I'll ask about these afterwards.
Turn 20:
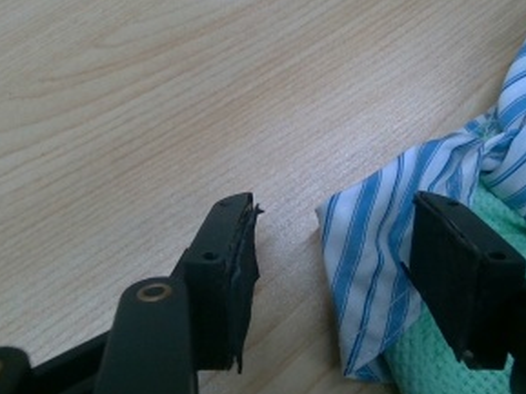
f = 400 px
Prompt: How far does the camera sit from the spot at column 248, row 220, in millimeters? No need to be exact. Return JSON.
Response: {"answer_mm": 92}

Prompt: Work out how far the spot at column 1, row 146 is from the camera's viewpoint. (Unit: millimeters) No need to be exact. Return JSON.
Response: {"answer_mm": 134}

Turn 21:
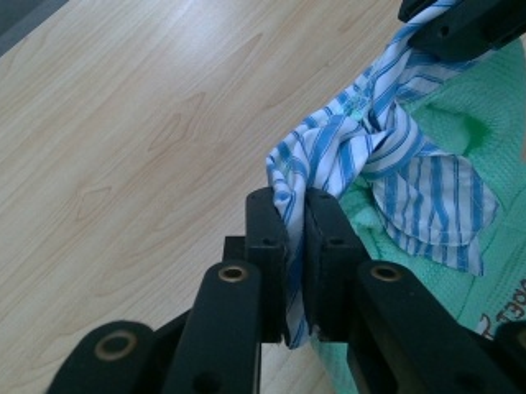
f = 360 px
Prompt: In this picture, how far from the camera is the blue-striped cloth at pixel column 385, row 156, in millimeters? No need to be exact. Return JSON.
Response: {"answer_mm": 106}

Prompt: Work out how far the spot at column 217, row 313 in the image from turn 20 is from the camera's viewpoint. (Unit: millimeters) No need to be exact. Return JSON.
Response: {"answer_mm": 71}

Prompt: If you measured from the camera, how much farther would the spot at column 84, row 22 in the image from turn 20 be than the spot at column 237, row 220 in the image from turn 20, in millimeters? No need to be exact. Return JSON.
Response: {"answer_mm": 61}

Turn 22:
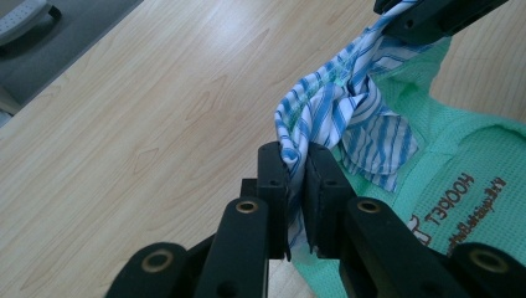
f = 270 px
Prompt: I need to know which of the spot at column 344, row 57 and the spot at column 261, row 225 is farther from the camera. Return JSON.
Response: {"answer": "spot at column 344, row 57"}

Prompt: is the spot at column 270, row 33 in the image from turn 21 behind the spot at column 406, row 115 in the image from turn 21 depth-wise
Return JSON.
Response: {"answer": true}

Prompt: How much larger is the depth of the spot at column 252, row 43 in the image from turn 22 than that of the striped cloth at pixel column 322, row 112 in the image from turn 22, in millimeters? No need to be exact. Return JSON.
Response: {"answer_mm": 193}

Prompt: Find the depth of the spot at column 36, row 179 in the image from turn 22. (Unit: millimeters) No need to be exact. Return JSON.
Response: {"answer_mm": 268}

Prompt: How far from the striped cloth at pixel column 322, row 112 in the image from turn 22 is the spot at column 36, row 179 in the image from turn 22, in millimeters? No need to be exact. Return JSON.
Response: {"answer_mm": 306}

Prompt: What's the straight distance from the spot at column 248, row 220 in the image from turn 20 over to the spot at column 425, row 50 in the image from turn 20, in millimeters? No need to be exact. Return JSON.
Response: {"answer_mm": 97}

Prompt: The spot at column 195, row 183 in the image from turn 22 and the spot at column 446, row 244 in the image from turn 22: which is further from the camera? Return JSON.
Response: {"answer": "spot at column 195, row 183 in the image from turn 22"}

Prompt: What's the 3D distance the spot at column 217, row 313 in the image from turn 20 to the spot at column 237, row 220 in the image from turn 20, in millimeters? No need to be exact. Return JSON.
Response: {"answer_mm": 21}

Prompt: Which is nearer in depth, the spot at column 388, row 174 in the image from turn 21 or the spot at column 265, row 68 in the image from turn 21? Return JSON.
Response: {"answer": "spot at column 388, row 174 in the image from turn 21"}

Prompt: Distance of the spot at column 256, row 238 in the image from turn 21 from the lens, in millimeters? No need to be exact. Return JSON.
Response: {"answer_mm": 75}

